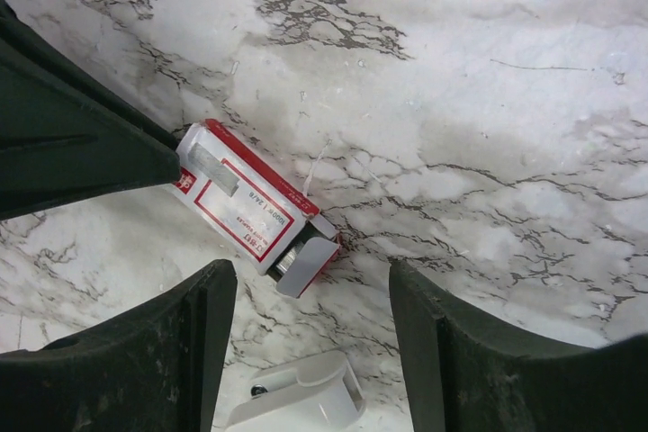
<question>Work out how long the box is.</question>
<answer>Roughly 8.6 cm</answer>
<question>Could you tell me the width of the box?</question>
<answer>Roughly 3.9 cm</answer>
